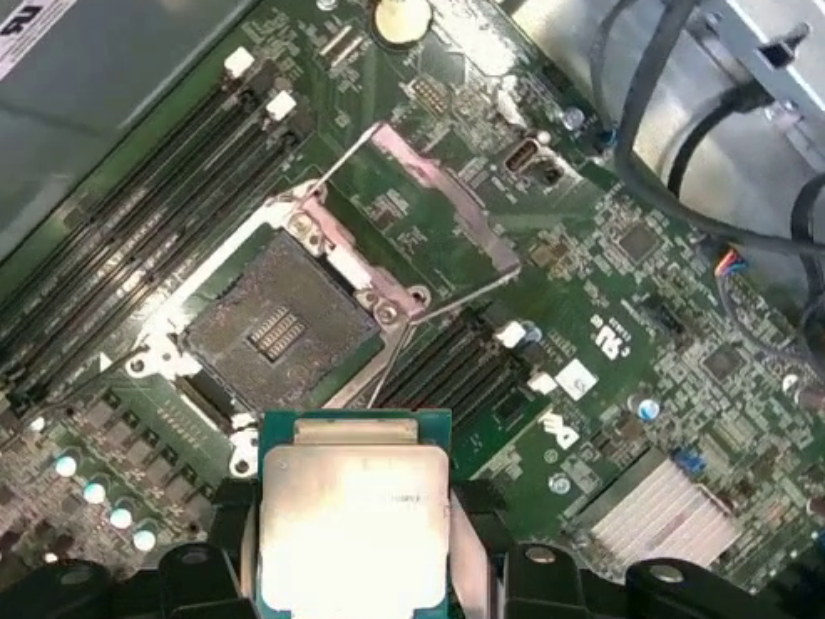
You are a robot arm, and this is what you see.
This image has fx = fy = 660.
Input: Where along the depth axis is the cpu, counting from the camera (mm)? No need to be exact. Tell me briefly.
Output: Around 146 mm.
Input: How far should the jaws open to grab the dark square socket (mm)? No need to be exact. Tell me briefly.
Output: About 58 mm across.
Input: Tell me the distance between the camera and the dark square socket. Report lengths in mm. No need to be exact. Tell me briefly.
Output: Estimated at 250 mm.
